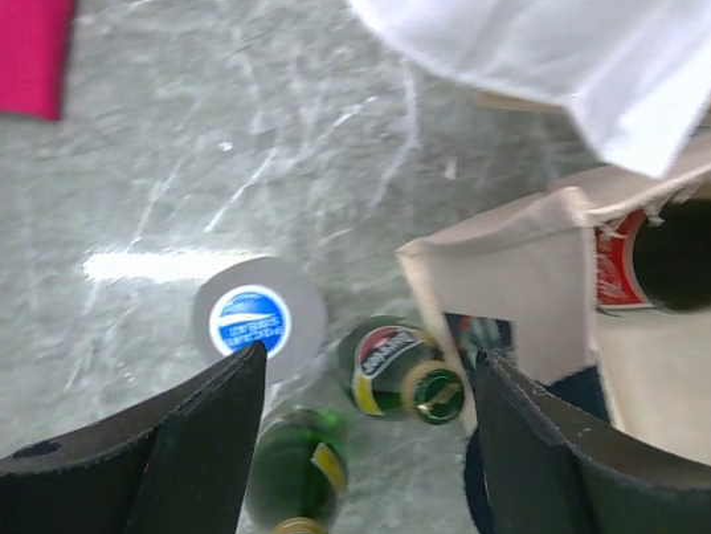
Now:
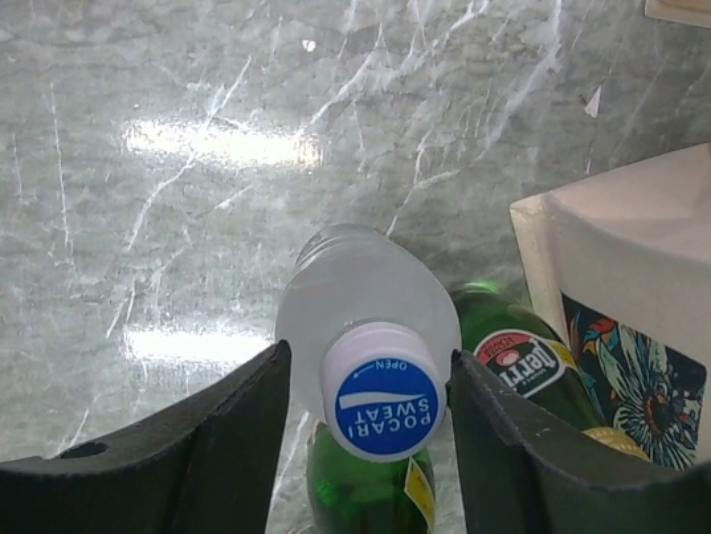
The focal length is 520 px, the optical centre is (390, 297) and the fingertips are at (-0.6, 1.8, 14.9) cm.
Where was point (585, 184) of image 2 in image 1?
[450, 228]
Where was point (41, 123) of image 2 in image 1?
[15, 219]
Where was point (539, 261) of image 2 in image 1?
[425, 293]
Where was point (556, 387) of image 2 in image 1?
[411, 352]
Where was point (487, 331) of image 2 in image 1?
[369, 331]
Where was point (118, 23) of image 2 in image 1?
[78, 141]
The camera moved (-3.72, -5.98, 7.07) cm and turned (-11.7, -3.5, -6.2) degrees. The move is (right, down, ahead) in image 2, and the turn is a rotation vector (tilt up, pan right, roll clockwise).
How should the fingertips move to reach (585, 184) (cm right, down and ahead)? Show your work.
In image 1: (450, 228)
Lens distortion: small
Without the rotation = (450, 228) rotated by (11.7, 3.5, 6.2) degrees = (500, 124)
Disparity in x = 500 - 585 = -85 px
Pixels from centre = 500 - 390 = 110 px
Depth = (focal length * move right - pixels from centre * move ahead) / disparity = (520 * (-3.72) - 110 * 7.07) / (-85) = (-1934.4 - 777.7) / (-85) = -2712.1 / (-85) = 31.9 cm
Right of the camera: about 12.1 cm
Down from the camera: about -7.0 cm
Offset = (right, down, depth) - fingertips = (12.1, -7.0, 31.9) - (-0.6, 1.8, 14.9) = (12.7, -8.8, 17.0) cm
Between the fingers? no
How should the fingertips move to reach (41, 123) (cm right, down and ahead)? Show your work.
In image 1: (15, 219)
Lens distortion: small
Without the rotation = (15, 219) rotated by (11.7, 3.5, 6.2) degrees = (57, 71)
Disparity in y = 71 - 123 = -52 px
Pixels from centre = 71 - 297 = -226 px
Depth = (focal length * move down - pixels from centre * move ahead) / disparity = (520 * (-5.98) - (-226) * 7.07) / (-52) = (-3109.6 - (-1597.82)) / (-52) = -1511.78 / (-52) = 29.1 cm
Right of the camera: about -19.8 cm
Down from the camera: about -9.8 cm
Offset = (right, down, depth) - fingertips = (-19.8, -9.8, 29.1) - (-0.6, 1.8, 14.9) = (-19.2, -11.6, 14.2) cm
Between the fingers? no
